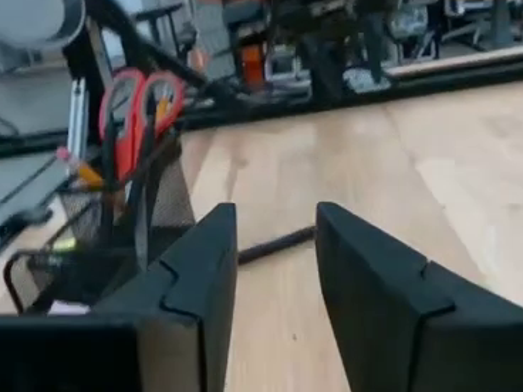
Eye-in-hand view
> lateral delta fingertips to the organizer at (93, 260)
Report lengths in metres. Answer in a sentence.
I need to move sideways to line up with the organizer at (93, 260), and the move is 0.108 m to the left.
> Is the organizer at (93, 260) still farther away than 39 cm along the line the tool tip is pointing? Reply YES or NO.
NO.
